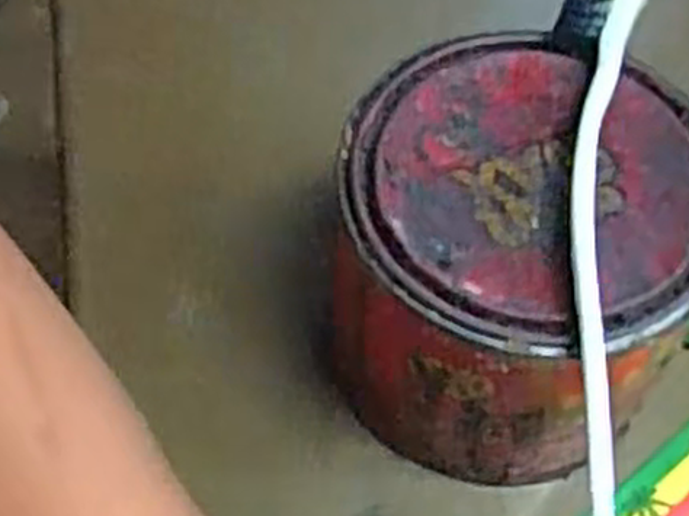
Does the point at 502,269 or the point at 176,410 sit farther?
the point at 176,410

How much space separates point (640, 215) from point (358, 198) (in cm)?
7.3

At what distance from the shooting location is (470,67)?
1.040 feet

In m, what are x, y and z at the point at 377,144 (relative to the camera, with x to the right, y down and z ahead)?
(0.009, -0.030, 0.301)

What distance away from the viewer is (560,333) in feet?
0.89

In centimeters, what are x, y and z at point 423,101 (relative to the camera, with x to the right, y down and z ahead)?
(2.2, -4.3, 30.9)

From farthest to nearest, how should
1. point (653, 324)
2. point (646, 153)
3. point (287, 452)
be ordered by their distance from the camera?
point (287, 452)
point (646, 153)
point (653, 324)

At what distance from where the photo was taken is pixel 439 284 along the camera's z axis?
278 millimetres

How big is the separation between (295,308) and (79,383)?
87 millimetres

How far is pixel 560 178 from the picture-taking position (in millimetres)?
298

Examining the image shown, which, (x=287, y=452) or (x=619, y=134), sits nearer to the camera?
(x=619, y=134)

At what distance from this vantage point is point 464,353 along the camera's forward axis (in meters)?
0.28

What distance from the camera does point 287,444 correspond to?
350 millimetres

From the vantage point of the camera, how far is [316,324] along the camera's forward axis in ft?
1.20

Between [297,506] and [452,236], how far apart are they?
0.10 meters

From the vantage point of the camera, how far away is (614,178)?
29.9 centimetres

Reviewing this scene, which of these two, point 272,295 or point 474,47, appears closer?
point 474,47

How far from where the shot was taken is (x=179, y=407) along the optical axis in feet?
1.18

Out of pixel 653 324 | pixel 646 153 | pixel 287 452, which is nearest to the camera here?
pixel 653 324

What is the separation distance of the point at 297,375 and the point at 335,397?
15mm

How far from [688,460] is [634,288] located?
3.66 inches

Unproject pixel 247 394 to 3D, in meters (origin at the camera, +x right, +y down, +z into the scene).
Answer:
(-0.032, 0.045, 0.361)

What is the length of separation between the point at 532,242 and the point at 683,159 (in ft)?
0.17
